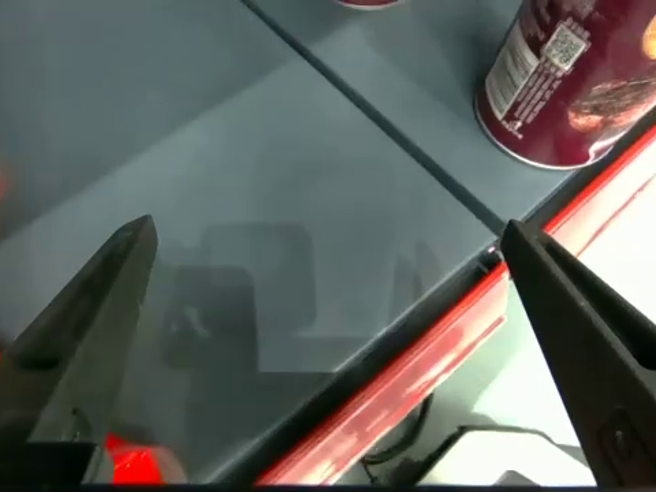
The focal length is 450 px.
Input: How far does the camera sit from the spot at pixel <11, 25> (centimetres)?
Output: 23.3 centimetres
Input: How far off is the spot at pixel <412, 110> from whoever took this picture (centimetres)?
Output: 22.6 centimetres
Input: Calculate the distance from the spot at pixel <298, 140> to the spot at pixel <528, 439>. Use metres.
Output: 0.969 metres
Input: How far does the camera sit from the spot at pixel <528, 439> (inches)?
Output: 37.7 inches
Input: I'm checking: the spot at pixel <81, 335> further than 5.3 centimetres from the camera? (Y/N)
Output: Y
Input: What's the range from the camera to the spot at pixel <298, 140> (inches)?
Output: 8.4 inches
